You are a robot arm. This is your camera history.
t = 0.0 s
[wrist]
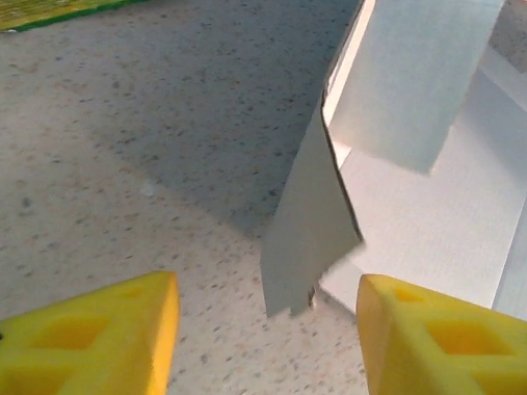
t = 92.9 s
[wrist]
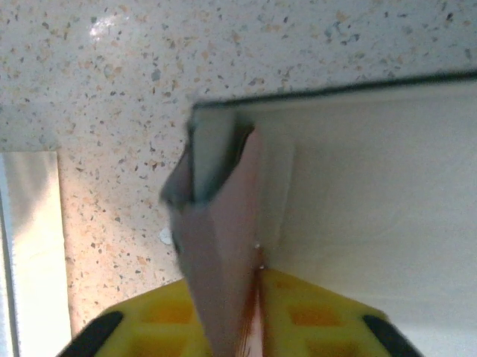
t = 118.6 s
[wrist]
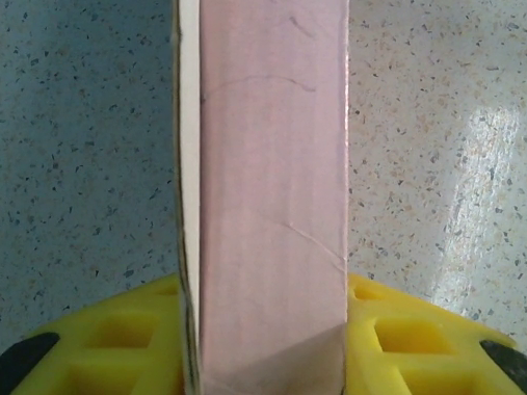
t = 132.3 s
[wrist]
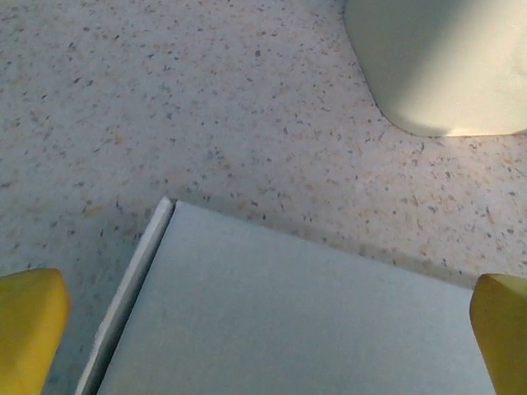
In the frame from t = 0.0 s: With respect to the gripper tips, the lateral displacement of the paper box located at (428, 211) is 11 cm right.
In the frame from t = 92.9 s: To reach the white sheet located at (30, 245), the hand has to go left.
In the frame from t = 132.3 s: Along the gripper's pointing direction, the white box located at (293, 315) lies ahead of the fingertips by 5 cm.
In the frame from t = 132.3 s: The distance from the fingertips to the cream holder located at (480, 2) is 14 cm.
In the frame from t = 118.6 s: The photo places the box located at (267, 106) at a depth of 7 cm.
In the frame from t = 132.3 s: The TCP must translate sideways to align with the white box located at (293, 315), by 1 cm right.
